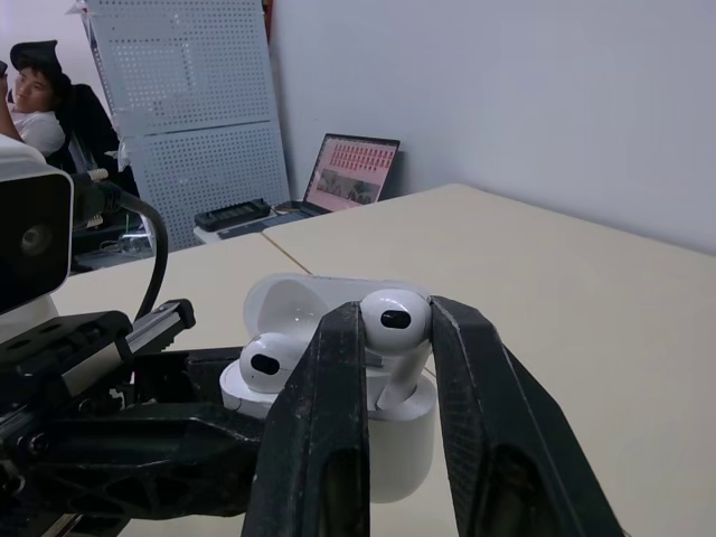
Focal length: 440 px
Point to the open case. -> 404,437
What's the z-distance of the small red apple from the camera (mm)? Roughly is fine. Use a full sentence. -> I can't answer that: there isn't a small red apple in the photo.
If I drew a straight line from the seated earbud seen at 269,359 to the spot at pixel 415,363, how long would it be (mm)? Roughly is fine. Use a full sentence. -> The direct distance between the seated earbud seen at 269,359 and the spot at pixel 415,363 works out to 35 millimetres.
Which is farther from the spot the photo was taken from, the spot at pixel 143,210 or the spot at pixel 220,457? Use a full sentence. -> Between the spot at pixel 220,457 and the spot at pixel 143,210, the one that lies farther from the camera is the spot at pixel 143,210.
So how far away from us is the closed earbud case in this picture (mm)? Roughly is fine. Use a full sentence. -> This photo doesn't show any closed earbud case.
